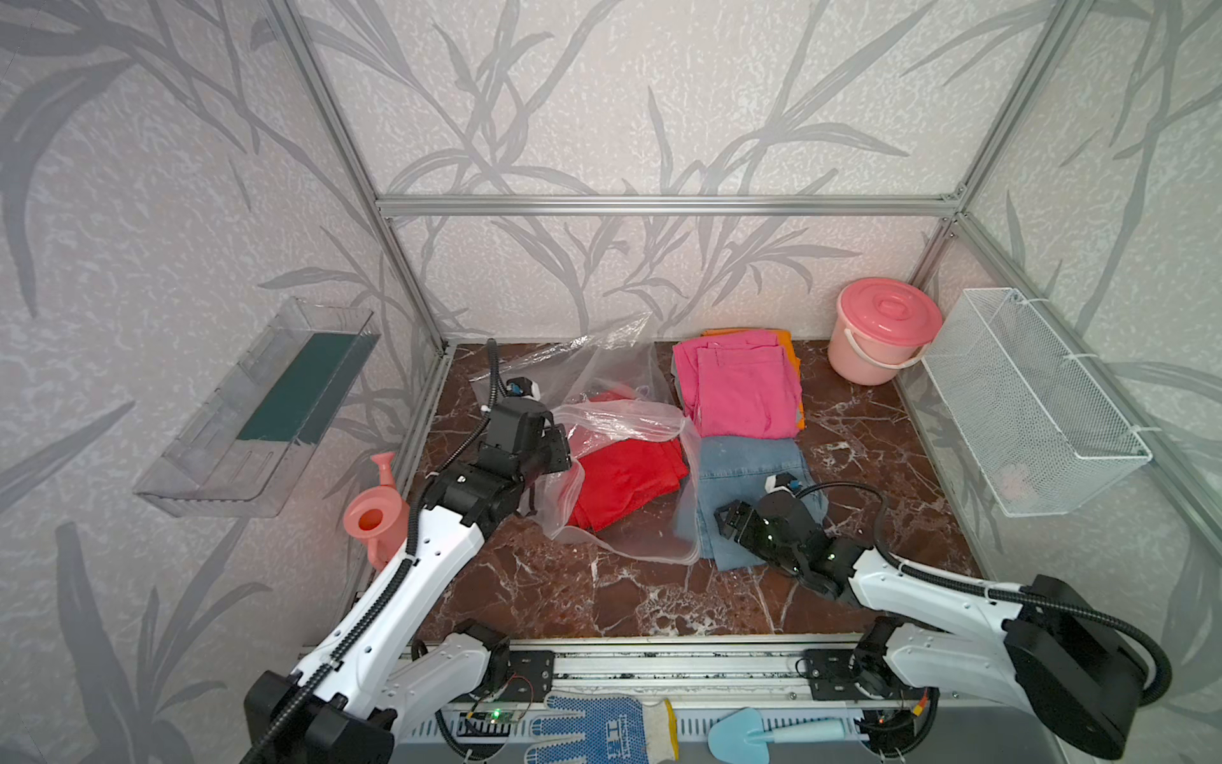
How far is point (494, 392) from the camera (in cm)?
56.4
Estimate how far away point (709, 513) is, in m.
0.877
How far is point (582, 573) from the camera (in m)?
0.856
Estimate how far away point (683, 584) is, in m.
0.846
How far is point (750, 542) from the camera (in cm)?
77.0
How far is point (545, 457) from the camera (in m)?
0.659
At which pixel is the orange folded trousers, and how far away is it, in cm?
(790, 351), 115.2 cm
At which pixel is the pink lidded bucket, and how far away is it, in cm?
(863, 349), 102.3 cm
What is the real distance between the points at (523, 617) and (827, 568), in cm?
51.5
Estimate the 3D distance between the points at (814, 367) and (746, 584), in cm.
58.7
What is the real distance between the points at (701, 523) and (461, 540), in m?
0.503
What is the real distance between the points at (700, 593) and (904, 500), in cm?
46.4
